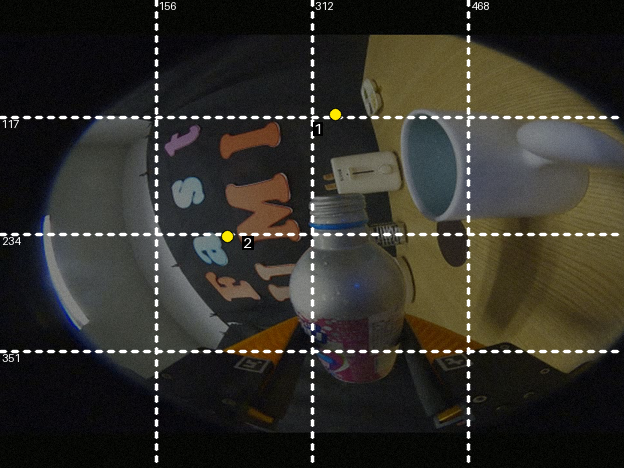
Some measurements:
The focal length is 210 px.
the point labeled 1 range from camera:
28.8in
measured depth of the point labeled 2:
43.8in
